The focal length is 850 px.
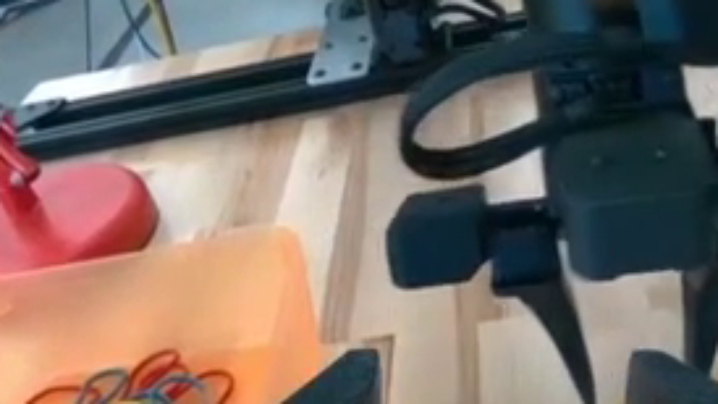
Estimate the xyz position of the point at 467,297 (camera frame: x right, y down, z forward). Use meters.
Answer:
(0.059, 0.051, 0.447)

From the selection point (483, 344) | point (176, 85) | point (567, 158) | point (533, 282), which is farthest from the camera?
point (176, 85)

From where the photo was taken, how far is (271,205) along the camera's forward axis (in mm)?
580

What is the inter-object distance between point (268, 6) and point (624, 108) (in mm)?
3230

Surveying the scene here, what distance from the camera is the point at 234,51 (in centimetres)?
81.2

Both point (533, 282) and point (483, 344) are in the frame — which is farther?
point (483, 344)

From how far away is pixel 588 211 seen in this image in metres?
0.250

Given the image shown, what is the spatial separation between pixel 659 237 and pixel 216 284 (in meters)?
0.254

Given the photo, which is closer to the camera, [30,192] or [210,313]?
[210,313]

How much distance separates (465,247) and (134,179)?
0.341 m

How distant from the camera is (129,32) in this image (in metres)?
3.658

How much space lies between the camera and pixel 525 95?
0.615 meters

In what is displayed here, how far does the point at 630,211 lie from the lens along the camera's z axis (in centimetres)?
24.8

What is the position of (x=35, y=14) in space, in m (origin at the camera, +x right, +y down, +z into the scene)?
(-1.516, -0.880, 4.180)

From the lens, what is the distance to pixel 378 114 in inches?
25.56

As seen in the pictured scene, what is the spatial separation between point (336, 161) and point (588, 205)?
36.9 cm

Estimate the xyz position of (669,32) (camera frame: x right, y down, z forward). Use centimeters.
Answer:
(8.3, -4.5, 22.0)

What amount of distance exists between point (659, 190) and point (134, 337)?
31.4 cm

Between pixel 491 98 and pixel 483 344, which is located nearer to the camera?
pixel 483 344

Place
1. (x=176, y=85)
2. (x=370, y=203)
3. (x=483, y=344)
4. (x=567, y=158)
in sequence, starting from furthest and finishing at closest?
(x=176, y=85) > (x=370, y=203) > (x=483, y=344) > (x=567, y=158)

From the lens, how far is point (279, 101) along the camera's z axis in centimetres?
68.8

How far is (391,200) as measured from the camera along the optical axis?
547 millimetres

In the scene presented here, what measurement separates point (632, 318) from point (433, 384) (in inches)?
4.01
